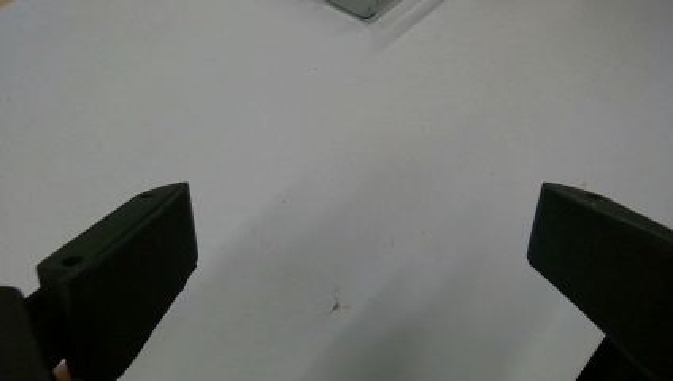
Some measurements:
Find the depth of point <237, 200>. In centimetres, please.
Around 18.5cm.
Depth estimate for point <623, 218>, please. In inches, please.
Its depth is about 2.7in.
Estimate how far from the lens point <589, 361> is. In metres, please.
Depth: 0.131m.
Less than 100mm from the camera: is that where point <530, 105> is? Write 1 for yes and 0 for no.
0
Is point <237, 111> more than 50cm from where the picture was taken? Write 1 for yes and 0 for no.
0
